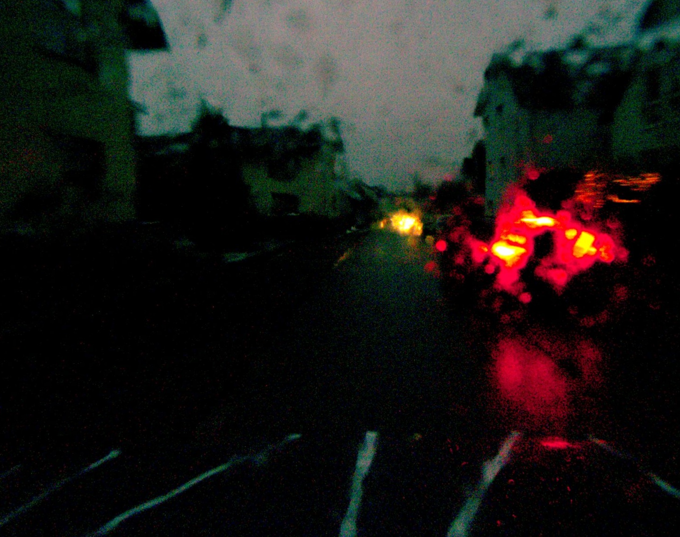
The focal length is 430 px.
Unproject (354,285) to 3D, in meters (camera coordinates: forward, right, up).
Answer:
(10.27, 0.38, -0.40)

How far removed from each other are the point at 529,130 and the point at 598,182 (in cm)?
803

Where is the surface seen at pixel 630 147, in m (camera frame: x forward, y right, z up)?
(16.17, 11.90, 4.89)

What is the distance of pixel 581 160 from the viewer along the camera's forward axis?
18.7 metres

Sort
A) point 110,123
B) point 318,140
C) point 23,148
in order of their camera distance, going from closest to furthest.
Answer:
point 23,148 → point 110,123 → point 318,140

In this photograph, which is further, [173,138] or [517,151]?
[173,138]

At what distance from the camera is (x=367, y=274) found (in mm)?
11754

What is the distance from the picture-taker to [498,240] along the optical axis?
6.76 m

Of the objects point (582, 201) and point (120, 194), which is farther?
point (582, 201)

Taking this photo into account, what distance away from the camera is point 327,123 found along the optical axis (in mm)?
35171

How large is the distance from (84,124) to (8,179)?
2.75 m

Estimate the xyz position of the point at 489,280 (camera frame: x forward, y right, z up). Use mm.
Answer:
(6831, 2444, -210)

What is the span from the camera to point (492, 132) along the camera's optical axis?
27.0 meters

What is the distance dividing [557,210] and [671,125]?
4.68 m

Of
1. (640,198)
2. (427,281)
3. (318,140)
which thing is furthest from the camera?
(318,140)

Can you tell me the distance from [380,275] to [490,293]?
15.5 feet

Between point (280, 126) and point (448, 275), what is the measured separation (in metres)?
29.9

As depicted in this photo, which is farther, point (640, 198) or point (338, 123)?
point (338, 123)

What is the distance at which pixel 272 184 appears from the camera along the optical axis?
31.1 meters

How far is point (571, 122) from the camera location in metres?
18.4

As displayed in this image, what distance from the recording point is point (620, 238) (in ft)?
39.1

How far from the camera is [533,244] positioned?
6.52m

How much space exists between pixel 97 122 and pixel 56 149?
1248 mm
